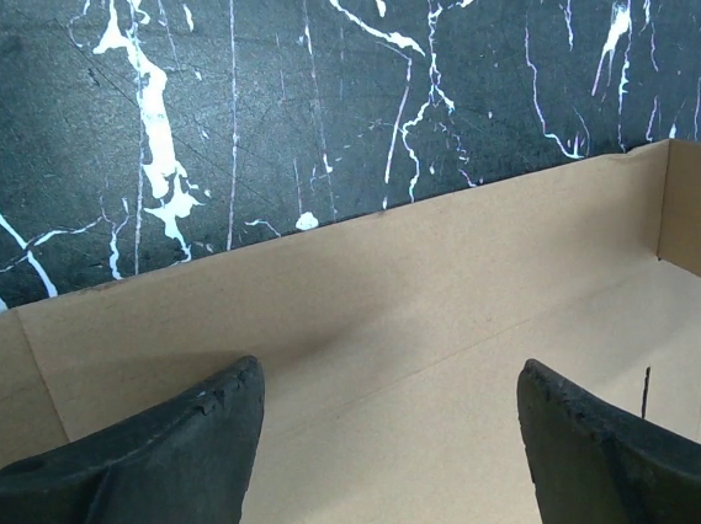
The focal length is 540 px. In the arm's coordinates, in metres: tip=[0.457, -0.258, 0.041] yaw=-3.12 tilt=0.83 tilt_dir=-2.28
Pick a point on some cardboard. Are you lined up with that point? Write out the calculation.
Cardboard: at (392, 308)
Where the gripper would land if lowered vertically: (346, 340)
Error right in the image ≈ 0.017 m
Error up in the image ≈ 0.008 m
Image right, in the arm's axes = (cos(yaw), sin(yaw)) = (cos(-3.12), sin(-3.12)) = (-1.000, -0.022)
Image up, in the arm's axes = (-sin(yaw), cos(yaw)) = (0.022, -1.000)
Move = error right × image right + error up × image up = 0.017 × (-1.000, -0.022) + 0.008 × (0.022, -1.000) = (-0.017, -0.008) m
Goal = tip + move = (0.457, -0.258) + (-0.017, -0.008) = (0.440, -0.266) m
Distance to move = √((-0.017)² + (-0.008)²) = 0.019 m
Lined up (within 0.02 m)? 0.019 < 0.02, so yes
